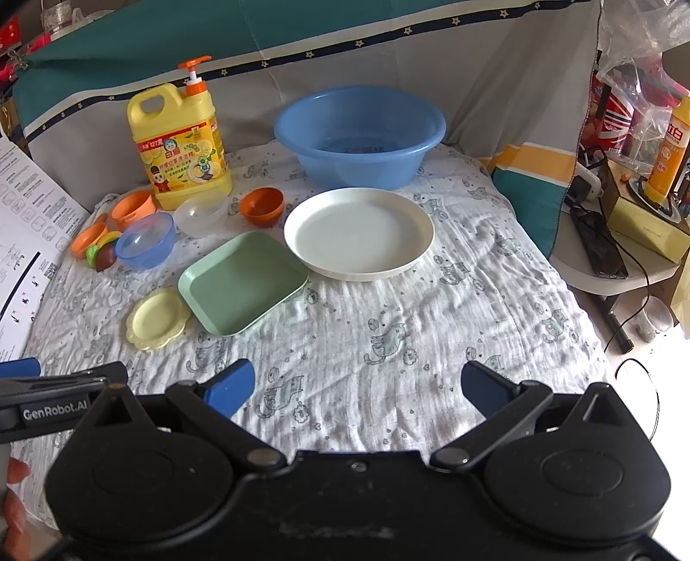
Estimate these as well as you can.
- Let me know the depth of the blue bowl at pixel (144, 241). Reply in plain English.
- I'd estimate 0.419 m.
- Of the yellow detergent jug at pixel (181, 146) and the blue basin at pixel (360, 133), which one is farther from the camera? Reply in plain English.
- the blue basin
- Looking at this photo, would you say the large white round plate at pixel (357, 233) is nearer to the camera than the spot at pixel (415, 118)?
- Yes.
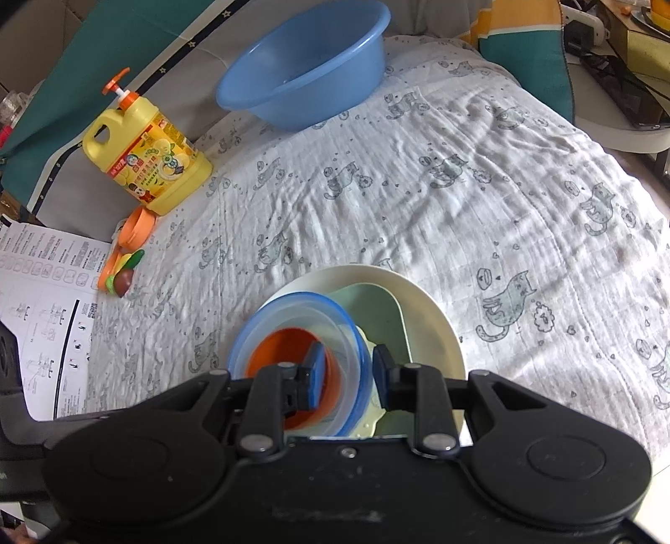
- Let me know the depth of the green tray at pixel (372, 305). Reply in plain English.
- I'd estimate 0.211 m.
- Of the orange bowl at pixel (272, 347) and the spot at pixel (101, 235), which one is farther from the camera? Reply in plain English.
- the spot at pixel (101, 235)
- Looking at this photo, would you say the spot at pixel (155, 356) is nearer to the camera than the spot at pixel (206, 86)?
- Yes.
